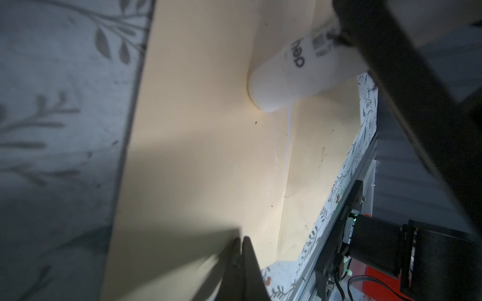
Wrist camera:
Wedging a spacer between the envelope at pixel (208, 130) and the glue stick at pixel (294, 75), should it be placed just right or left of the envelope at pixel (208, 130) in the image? Right.
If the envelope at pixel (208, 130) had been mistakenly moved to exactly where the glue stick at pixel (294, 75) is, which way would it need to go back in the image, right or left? Left.
